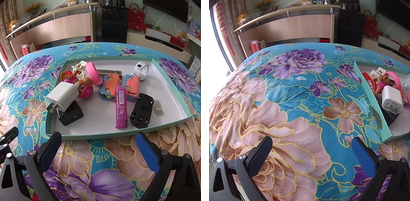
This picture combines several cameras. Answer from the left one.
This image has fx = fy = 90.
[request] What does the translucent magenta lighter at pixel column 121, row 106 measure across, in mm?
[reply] 19 millimetres
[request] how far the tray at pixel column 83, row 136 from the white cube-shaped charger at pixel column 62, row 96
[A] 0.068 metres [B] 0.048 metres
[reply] [A] 0.068 metres
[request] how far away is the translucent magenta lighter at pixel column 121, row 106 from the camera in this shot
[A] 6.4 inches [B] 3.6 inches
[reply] [A] 6.4 inches
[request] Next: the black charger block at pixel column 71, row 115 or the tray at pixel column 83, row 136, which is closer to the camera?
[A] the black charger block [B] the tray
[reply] [B] the tray
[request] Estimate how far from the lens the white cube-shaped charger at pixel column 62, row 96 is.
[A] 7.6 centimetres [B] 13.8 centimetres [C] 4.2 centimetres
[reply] [B] 13.8 centimetres
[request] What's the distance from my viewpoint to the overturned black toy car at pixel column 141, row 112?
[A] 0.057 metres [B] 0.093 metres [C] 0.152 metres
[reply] [C] 0.152 metres
